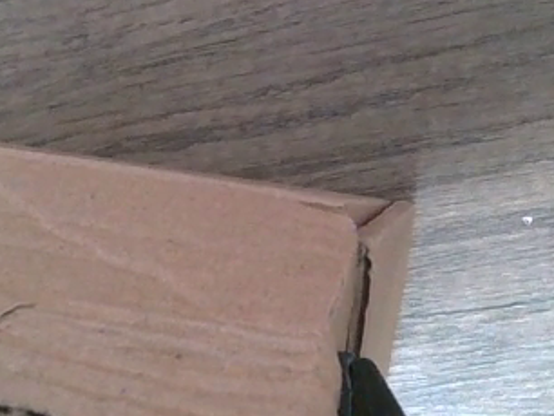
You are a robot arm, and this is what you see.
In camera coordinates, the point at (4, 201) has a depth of 11.2 centimeters.
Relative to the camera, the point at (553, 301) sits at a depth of 18.5 centimeters.
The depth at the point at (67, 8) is 20.8 centimeters.
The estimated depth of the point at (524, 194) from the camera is 18.3 centimeters.
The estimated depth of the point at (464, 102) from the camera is 18.4 centimeters.
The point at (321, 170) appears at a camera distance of 19.5 centimeters.
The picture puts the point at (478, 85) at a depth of 18.2 centimeters.
